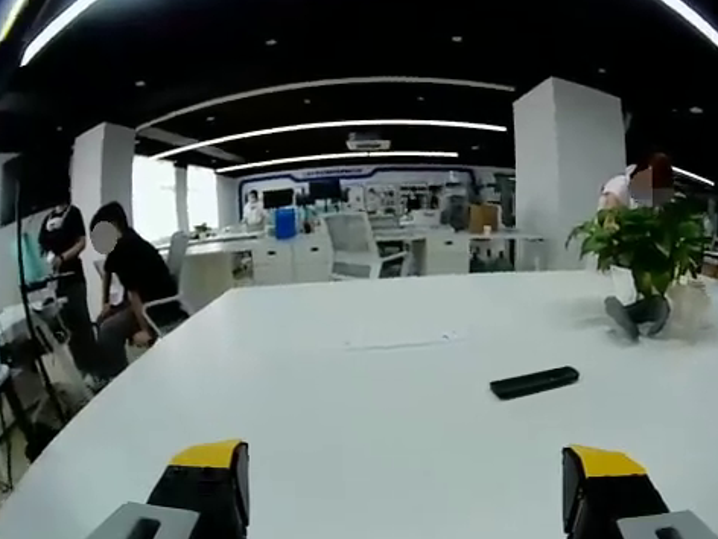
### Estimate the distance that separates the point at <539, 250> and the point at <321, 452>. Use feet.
approximately 10.5 ft

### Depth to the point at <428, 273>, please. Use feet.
approximately 9.2 ft

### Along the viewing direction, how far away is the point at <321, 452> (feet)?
approximately 1.1 ft

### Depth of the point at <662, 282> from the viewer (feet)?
approximately 1.6 ft

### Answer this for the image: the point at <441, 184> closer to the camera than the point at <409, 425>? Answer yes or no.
no

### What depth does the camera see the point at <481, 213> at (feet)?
approximately 9.8 ft

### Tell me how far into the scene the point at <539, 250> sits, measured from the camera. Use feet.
approximately 9.5 ft

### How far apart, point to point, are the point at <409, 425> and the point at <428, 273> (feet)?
approximately 8.2 ft

